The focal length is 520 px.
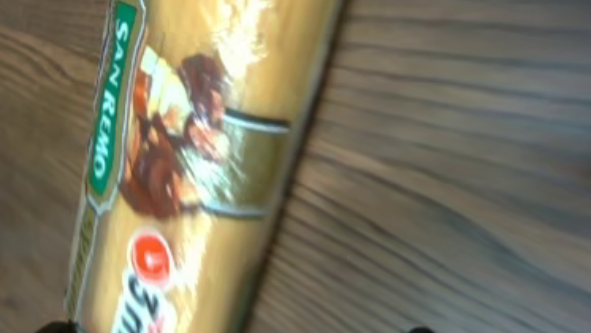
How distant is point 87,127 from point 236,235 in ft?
0.367

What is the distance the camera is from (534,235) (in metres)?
0.138

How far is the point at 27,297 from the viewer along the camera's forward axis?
0.287 m

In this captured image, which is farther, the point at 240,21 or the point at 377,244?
the point at 377,244

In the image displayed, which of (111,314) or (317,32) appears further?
(111,314)

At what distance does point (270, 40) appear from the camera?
0.468 ft

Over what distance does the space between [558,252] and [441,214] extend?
0.030 meters

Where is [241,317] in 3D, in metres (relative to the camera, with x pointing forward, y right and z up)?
(0.185, -0.020, -0.055)

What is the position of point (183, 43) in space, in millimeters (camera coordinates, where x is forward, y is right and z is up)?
(147, -33, 36)

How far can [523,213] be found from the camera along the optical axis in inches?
5.45

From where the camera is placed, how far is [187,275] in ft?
0.536

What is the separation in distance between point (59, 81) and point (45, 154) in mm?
41

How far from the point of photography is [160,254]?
16.4 centimetres

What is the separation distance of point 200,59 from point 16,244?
20.9 centimetres

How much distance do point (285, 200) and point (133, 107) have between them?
60 millimetres

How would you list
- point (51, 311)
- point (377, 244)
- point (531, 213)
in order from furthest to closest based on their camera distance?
point (51, 311), point (377, 244), point (531, 213)

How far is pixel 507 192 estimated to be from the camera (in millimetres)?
140

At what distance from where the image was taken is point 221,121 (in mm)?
148

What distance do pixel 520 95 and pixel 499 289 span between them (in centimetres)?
5.2

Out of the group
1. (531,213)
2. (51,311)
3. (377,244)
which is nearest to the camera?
(531,213)

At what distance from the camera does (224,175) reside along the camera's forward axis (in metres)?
0.154

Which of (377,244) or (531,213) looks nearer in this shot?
(531,213)

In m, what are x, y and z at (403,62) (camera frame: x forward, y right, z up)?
(0.149, 0.030, 0.029)
